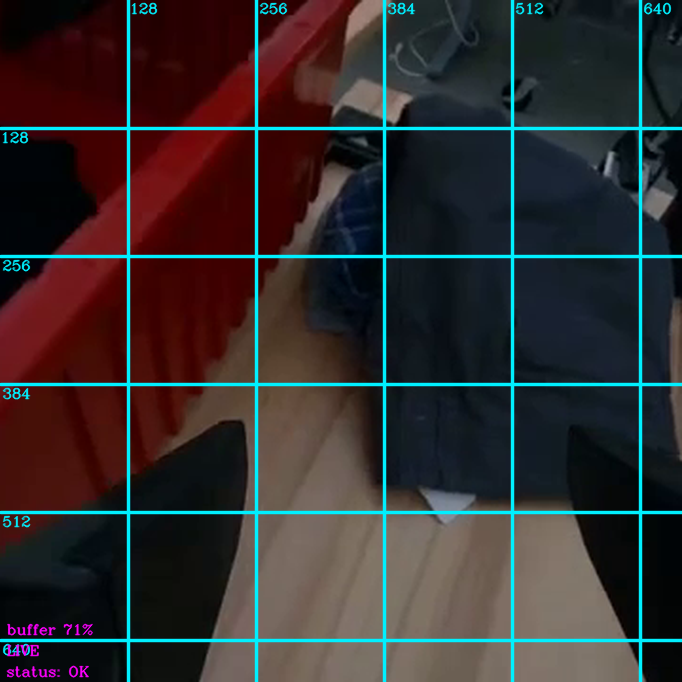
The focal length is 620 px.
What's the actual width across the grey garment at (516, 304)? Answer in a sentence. The physical width of the grey garment at (516, 304) comes out to 20.0 cm.
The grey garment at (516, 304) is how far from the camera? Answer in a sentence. From the lens, the grey garment at (516, 304) is about 40.2 cm away.
